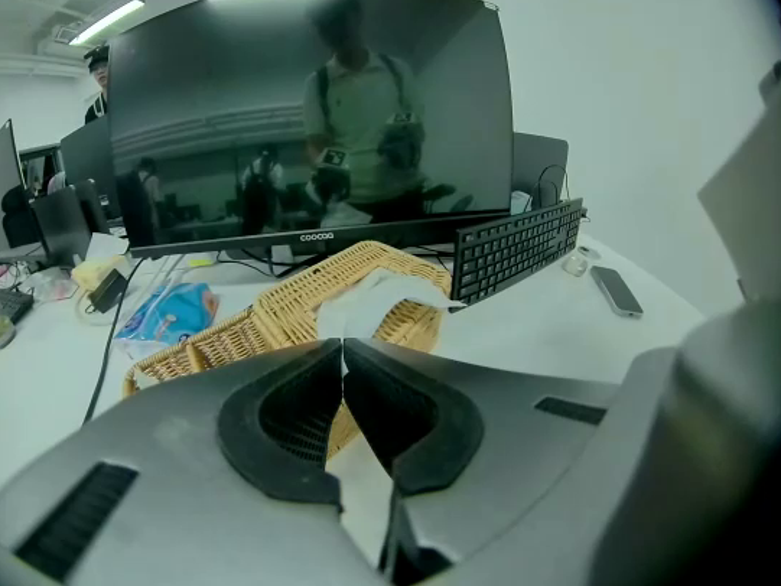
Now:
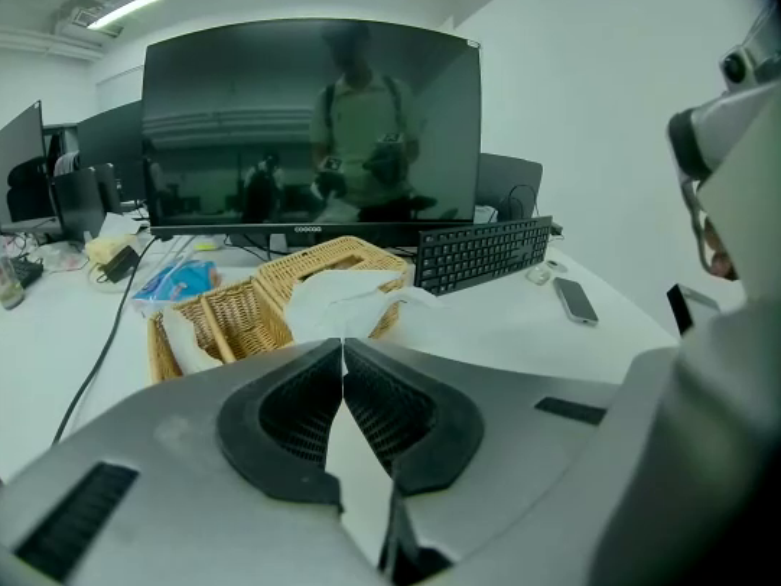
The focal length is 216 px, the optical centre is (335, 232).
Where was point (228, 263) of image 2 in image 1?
[225, 281]
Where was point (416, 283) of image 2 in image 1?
[454, 291]
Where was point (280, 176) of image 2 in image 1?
[278, 175]
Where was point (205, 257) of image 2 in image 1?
[198, 278]
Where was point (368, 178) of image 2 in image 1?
[382, 166]
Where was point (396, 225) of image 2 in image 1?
[423, 223]
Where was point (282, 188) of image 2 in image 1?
[283, 187]
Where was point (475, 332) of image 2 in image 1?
[525, 342]
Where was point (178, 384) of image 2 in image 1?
on the gripper
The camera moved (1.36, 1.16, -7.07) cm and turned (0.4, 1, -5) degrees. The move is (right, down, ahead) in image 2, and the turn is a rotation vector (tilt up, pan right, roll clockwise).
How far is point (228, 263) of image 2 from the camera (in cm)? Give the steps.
In image 1: (225, 281)
Lens distortion: small
Corrected for the turn = (225, 281) rotated by (-0.4, -1, 5) degrees = (216, 273)
Shift in x = 216 - 228 = -12 px
Pixels from centre = 216 - 335 = -119 px
Depth = (focal length · move right - pixels from centre · move ahead) / shift = (216 · 1.36 - (-119) · (-7.07)) / (-12) = (293.76 - 841.33) / (-12) = -547.57 / (-12) = 45.6 cm
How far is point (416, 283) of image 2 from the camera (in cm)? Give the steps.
In image 1: (454, 291)
Lens distortion: too large to triangulate
Estimated depth ≈ 34.5 cm
